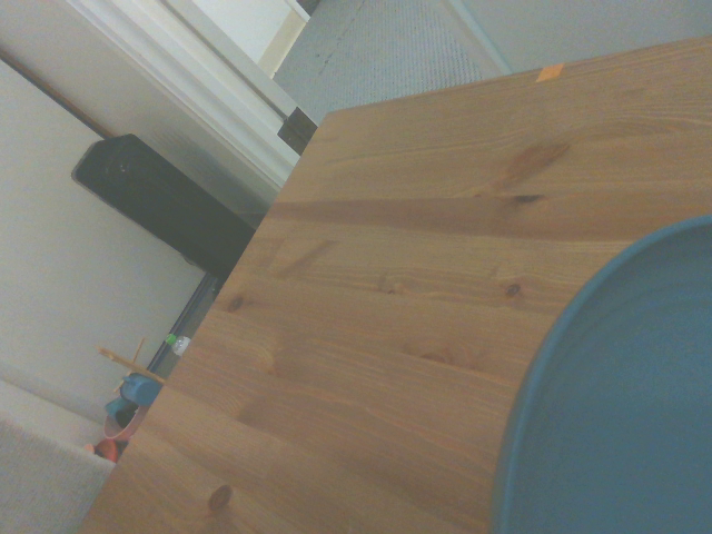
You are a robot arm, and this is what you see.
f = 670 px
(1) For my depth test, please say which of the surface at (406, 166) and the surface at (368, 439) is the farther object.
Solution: That would be the surface at (406, 166).
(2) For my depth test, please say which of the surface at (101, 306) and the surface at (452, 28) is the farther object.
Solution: That would be the surface at (101, 306).
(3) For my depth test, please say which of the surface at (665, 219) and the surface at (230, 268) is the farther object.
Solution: That would be the surface at (230, 268).
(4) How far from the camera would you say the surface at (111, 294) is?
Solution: Its depth is about 247.9 cm.
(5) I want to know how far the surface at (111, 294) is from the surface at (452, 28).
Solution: I get 181.7 cm.
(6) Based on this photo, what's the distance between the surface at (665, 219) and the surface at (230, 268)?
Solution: That's roughly 202.3 cm.
